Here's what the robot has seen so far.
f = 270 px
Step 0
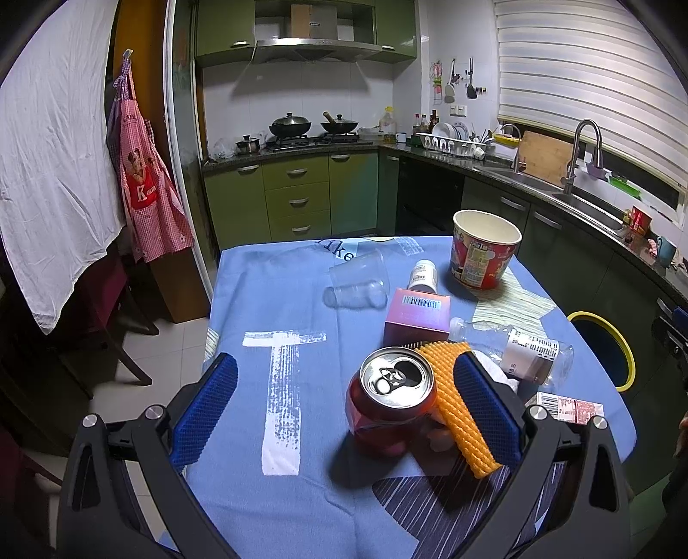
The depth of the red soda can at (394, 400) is 17 centimeters.
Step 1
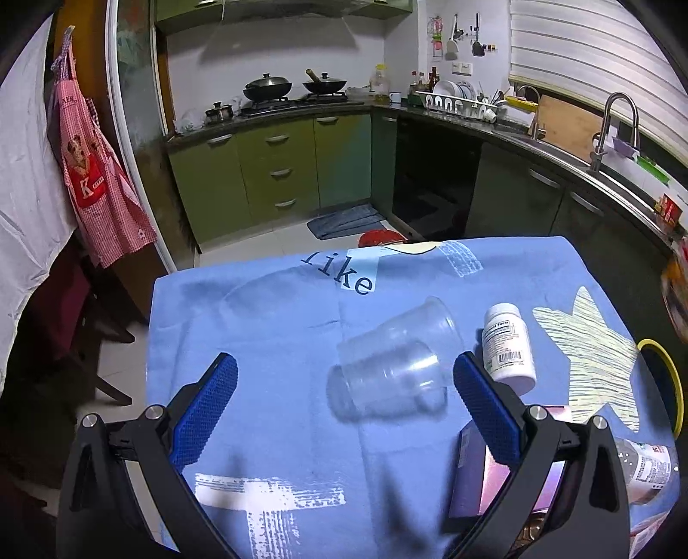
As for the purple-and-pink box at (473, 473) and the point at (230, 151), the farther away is the point at (230, 151).
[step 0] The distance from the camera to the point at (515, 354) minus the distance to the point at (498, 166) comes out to -102 centimeters.
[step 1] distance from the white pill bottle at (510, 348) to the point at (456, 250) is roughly 16 centimeters
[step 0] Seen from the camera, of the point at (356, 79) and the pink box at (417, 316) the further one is the point at (356, 79).
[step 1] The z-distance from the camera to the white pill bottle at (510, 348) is 18 centimeters.
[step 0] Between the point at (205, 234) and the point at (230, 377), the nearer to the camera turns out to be the point at (230, 377).
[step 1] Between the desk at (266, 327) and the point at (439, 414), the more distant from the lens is the desk at (266, 327).
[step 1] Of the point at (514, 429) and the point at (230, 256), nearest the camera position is the point at (514, 429).
